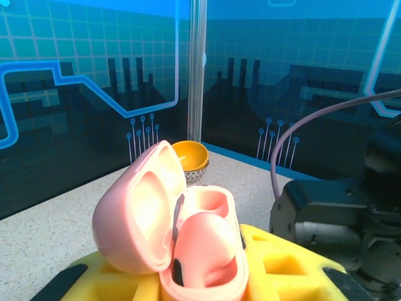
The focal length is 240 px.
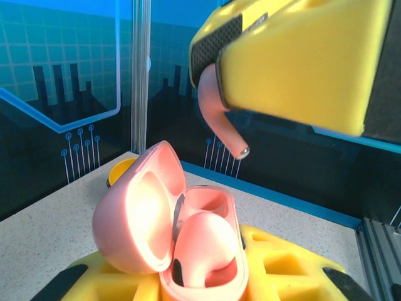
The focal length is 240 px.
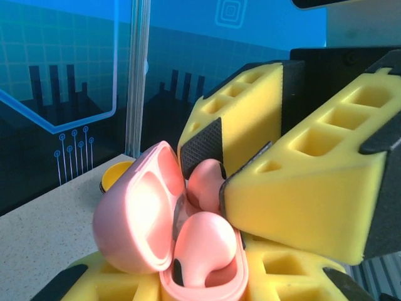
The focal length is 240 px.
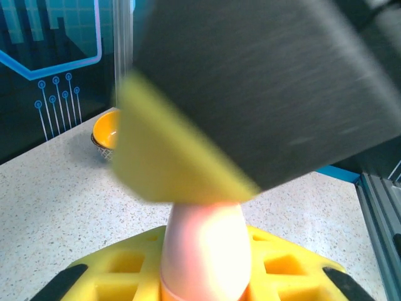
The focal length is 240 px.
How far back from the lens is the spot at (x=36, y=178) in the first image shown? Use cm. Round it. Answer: That's 52 centimeters.
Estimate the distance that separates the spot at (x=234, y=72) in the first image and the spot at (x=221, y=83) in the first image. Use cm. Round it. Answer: Approximately 6 centimeters.
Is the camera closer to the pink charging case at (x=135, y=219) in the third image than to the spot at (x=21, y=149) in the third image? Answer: yes
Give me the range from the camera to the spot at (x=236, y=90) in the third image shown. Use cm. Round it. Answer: The spot at (x=236, y=90) in the third image shown sits about 11 centimeters away.
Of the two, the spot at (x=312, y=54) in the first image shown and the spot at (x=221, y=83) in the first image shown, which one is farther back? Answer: That's the spot at (x=221, y=83) in the first image shown.
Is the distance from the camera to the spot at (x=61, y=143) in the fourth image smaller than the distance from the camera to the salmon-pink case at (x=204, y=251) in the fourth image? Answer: no
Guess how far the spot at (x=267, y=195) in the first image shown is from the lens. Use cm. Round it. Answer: That's 60 centimeters.
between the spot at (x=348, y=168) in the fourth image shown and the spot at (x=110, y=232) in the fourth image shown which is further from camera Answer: The spot at (x=348, y=168) in the fourth image shown, it's more distant.
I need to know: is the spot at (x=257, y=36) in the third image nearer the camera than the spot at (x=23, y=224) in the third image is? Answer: no
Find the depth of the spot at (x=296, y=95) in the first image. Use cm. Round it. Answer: Close to 67 centimeters.
